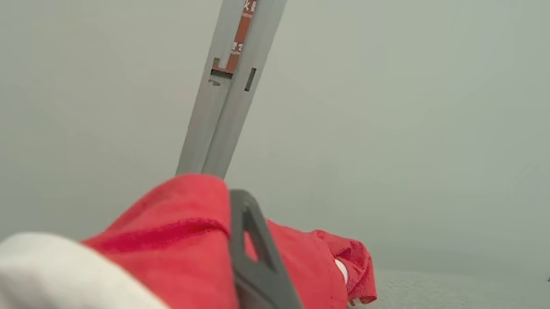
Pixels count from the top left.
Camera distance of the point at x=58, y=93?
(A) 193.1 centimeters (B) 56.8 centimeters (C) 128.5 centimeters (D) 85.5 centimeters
B
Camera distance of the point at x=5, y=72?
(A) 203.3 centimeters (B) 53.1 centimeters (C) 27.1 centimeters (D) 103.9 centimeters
B
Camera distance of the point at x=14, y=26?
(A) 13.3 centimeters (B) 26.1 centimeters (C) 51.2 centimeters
C
